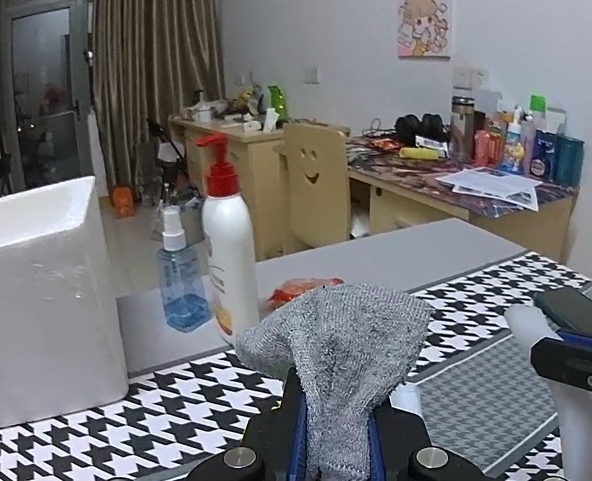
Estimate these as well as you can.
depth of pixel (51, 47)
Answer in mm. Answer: Pixel (51, 47) sits about 2882 millimetres away.
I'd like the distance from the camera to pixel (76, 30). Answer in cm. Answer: 293 centimetres or so.
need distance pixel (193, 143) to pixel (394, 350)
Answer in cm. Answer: Roughly 280 centimetres in a straight line.
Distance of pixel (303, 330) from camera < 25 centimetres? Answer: yes
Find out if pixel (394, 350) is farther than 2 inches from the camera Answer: yes
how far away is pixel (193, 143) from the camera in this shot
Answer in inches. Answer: About 107 inches.
